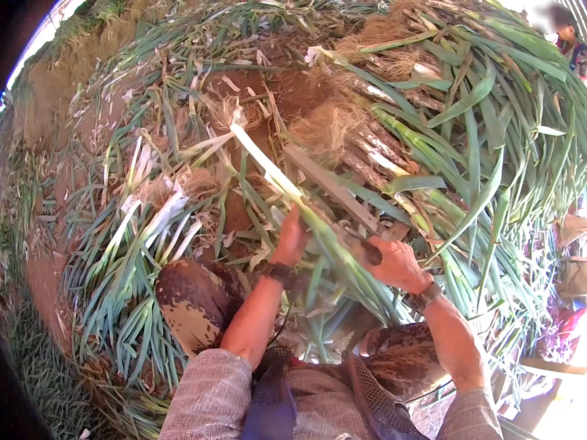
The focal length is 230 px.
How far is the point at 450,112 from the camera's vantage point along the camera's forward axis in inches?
14.82

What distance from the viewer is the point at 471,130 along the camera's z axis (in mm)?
353

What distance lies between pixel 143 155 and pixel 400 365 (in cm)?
107.9

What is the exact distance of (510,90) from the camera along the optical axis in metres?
0.266

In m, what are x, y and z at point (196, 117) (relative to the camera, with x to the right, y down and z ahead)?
(-0.449, -0.456, 0.877)

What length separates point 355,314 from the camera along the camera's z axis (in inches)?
31.49

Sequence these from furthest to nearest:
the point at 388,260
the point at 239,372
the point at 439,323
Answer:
the point at 388,260 > the point at 439,323 > the point at 239,372

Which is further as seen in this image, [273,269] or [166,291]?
[273,269]

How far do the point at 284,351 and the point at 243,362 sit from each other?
0.150 m

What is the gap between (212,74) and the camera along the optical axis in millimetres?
934

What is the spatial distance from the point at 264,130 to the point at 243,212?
0.363m

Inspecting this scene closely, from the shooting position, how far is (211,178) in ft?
2.712

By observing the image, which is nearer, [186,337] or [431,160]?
[186,337]

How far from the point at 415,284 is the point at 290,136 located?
456 mm

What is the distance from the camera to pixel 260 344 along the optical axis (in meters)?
0.364

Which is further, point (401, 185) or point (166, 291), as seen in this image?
point (401, 185)

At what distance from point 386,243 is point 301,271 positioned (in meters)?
0.441

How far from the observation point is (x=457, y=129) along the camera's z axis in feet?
1.522

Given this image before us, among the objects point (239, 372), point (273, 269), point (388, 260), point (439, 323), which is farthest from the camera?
point (273, 269)

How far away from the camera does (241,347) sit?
1.126ft

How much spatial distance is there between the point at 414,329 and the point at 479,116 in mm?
559

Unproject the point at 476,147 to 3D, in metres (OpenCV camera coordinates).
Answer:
(0.400, -0.166, 0.359)

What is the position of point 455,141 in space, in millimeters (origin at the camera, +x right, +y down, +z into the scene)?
(433, -220, 469)
